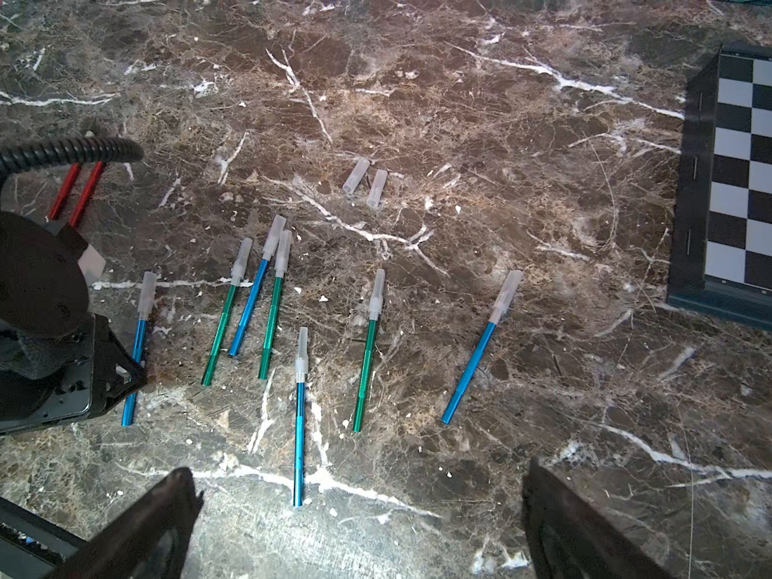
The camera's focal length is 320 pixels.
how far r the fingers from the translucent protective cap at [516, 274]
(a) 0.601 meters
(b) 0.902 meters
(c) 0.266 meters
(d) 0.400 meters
(c)
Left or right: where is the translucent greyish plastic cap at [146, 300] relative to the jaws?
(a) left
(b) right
(a)
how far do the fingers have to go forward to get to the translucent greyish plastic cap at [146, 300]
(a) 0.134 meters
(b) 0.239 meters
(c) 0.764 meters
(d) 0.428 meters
(b)
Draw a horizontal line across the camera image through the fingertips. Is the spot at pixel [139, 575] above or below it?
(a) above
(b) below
(b)
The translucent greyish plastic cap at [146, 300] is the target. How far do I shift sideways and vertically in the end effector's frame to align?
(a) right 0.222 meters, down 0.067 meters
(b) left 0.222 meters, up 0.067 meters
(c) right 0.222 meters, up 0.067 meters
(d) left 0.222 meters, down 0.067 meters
(d)
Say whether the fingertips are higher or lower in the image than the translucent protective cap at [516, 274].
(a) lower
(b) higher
(a)
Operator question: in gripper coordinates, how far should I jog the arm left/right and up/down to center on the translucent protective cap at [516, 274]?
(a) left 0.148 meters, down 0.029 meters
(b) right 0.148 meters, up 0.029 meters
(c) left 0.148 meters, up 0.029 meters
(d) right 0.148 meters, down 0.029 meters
(d)
